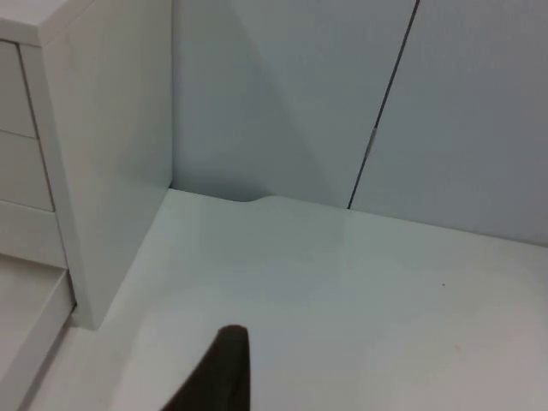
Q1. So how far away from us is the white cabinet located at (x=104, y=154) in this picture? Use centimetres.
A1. 47.2

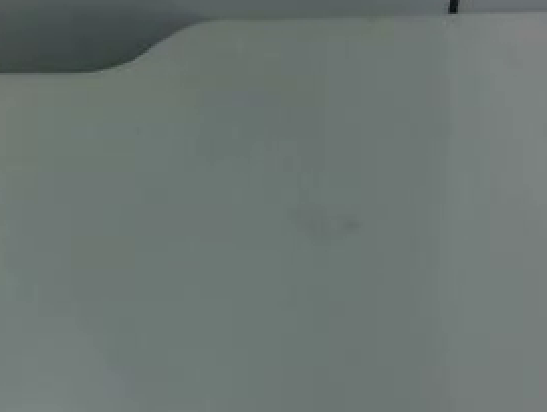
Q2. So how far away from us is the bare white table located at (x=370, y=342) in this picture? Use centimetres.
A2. 46.5

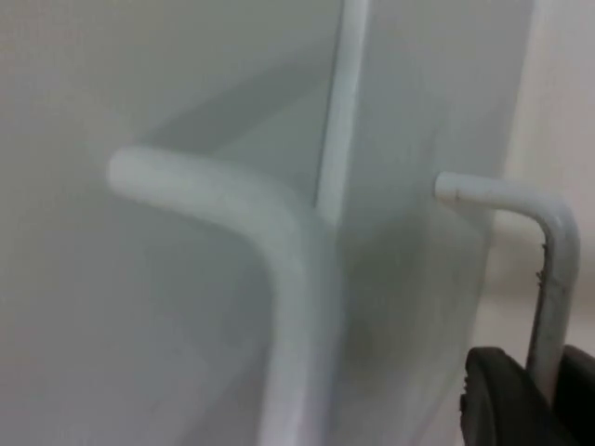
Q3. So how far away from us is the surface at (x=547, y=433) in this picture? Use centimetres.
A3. 8.4

